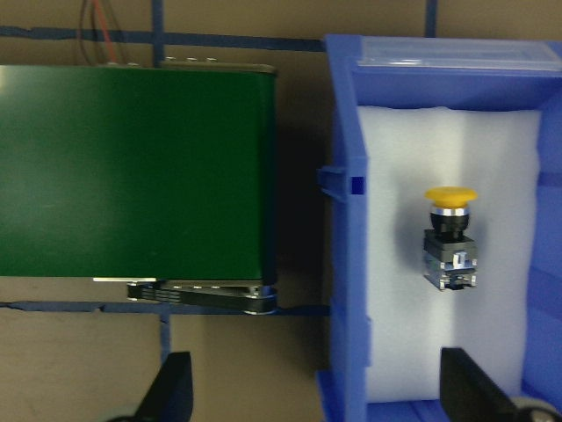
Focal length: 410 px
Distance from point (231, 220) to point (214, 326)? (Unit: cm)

13.4 cm

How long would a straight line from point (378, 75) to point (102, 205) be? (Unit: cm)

22.2 cm

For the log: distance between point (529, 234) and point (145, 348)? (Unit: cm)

36.1 cm

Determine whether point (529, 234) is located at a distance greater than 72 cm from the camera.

no

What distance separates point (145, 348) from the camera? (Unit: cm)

38.4 cm

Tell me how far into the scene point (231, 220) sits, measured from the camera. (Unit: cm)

30.0 cm

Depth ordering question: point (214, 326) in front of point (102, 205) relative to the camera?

no

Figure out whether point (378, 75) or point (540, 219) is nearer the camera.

point (378, 75)

